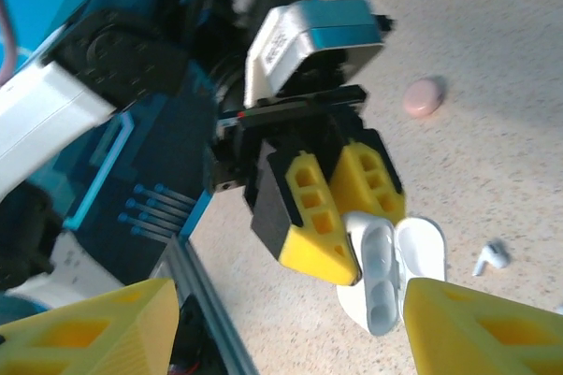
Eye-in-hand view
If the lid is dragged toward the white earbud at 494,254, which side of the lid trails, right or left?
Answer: left
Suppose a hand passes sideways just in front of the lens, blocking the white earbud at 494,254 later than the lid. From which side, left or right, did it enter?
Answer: left
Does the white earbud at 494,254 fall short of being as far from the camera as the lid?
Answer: no
